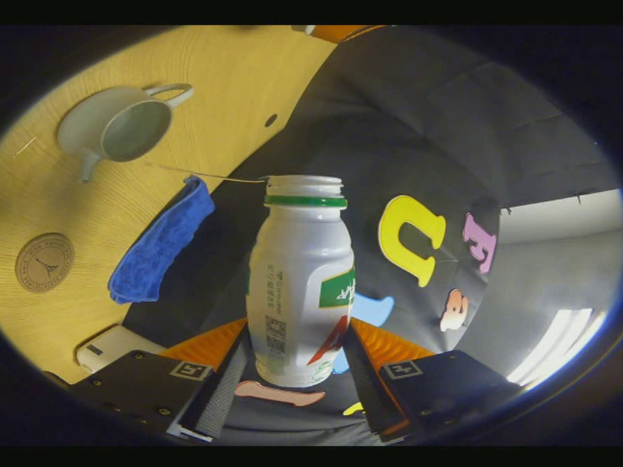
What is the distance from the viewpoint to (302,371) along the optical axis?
0.336ft

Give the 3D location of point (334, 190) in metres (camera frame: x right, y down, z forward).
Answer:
(0.011, -0.023, 0.098)

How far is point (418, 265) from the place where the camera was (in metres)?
0.600

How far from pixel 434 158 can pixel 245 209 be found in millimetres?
628

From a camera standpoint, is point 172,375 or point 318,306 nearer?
point 172,375

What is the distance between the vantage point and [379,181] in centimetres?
60.0

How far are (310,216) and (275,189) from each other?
0.073 feet

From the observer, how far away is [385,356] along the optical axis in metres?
0.082

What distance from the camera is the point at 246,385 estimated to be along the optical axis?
380 millimetres

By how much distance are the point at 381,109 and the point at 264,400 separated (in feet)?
3.554

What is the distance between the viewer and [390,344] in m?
0.094

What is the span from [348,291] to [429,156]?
0.685m

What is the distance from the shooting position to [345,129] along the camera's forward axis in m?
0.560

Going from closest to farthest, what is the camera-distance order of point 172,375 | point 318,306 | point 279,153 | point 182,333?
1. point 172,375
2. point 318,306
3. point 182,333
4. point 279,153

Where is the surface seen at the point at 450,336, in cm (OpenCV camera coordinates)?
(58.7, 44.8, 58.1)

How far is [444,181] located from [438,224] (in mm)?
179

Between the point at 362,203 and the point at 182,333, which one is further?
the point at 362,203

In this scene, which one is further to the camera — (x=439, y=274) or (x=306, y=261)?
(x=439, y=274)

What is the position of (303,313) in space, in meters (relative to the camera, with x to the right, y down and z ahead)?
(-0.003, 0.044, 0.093)

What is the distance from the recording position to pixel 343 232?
0.337 feet

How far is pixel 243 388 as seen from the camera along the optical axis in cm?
37.5

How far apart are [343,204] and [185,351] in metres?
0.120

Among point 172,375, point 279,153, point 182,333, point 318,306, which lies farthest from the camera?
point 279,153
